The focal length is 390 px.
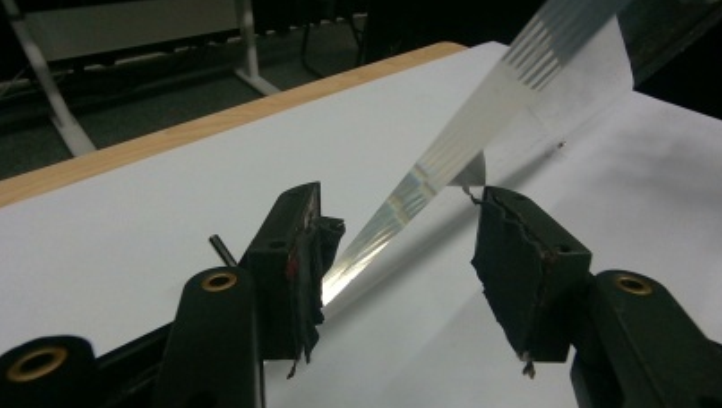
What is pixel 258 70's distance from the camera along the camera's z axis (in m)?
1.947

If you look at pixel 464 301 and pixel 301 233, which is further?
pixel 464 301

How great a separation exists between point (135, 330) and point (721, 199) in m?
0.457

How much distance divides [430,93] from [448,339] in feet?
1.028

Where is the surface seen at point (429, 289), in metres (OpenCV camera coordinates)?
(0.041, 0.052, 0.236)

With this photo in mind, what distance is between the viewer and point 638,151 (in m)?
0.386

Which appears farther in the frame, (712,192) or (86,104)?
(86,104)

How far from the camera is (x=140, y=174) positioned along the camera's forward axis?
0.298 meters

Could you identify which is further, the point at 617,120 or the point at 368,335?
the point at 617,120

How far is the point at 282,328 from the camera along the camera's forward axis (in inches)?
2.98

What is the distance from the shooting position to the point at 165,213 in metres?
0.268

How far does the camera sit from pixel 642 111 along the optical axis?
1.503ft

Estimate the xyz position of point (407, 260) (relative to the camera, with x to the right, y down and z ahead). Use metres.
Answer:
(0.030, 0.036, 0.251)

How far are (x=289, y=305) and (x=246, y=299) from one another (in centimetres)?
1.2

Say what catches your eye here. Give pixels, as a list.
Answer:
- clear panel [486, 115]
- small dark pin [223, 251]

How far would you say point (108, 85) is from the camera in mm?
1704

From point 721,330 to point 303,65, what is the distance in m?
2.049

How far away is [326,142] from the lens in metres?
0.352
